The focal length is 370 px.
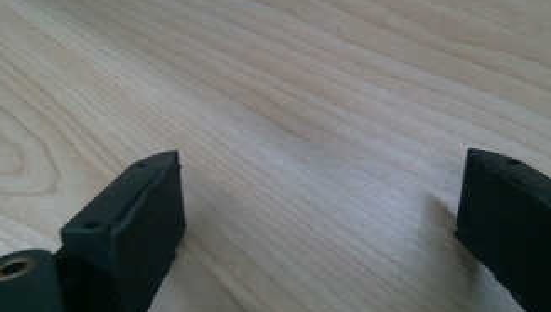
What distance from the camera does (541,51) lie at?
0.13 m

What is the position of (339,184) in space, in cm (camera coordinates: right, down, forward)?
(1.9, 0.9, 11.0)

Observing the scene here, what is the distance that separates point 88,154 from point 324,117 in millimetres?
76

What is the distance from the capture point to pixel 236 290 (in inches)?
3.85

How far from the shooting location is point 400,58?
0.13 meters

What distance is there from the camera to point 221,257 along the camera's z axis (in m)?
0.10

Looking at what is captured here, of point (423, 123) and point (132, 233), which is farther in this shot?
point (423, 123)

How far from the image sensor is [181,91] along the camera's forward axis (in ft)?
0.42

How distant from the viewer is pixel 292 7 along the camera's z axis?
0.14 metres

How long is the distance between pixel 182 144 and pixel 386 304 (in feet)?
0.25

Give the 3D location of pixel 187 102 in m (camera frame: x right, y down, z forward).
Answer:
(-0.030, -0.018, 0.126)

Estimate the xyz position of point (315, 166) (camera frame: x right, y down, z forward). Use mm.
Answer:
(13, 3, 113)

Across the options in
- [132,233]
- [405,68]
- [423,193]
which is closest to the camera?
[132,233]

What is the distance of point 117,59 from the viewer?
0.14 m

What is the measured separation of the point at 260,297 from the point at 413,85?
0.282ft

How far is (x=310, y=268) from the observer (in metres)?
0.10

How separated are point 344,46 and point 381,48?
0.01 metres

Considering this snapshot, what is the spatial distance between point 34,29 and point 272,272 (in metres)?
0.13

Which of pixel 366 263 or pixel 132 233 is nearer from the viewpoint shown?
pixel 132 233

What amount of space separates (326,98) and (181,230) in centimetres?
6.3

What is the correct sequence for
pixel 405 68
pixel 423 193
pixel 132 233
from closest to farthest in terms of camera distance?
pixel 132 233, pixel 423 193, pixel 405 68

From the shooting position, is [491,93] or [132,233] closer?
[132,233]

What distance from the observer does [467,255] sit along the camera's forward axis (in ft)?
0.33
